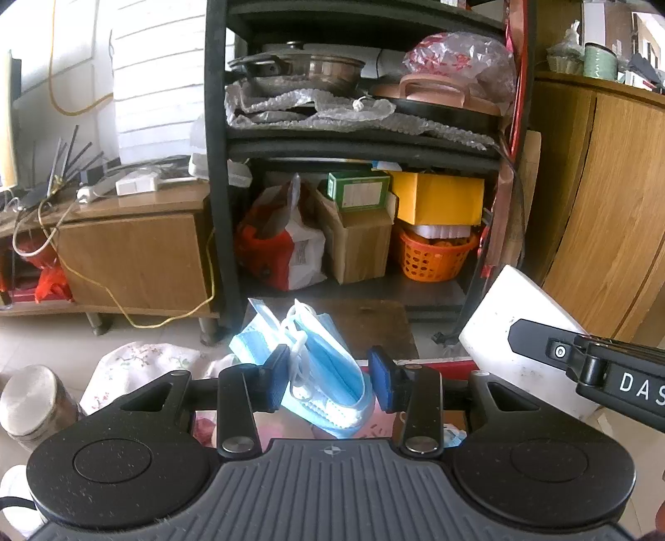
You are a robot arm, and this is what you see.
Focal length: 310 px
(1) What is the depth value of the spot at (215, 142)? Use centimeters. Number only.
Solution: 45.3
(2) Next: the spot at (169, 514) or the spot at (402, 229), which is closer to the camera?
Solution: spot at (169, 514)
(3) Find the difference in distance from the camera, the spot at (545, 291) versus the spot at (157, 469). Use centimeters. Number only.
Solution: 64.0
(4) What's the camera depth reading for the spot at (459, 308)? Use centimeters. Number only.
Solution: 71.7
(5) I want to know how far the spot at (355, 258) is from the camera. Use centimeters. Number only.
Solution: 71.7
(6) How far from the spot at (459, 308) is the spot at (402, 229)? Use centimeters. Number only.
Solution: 23.9
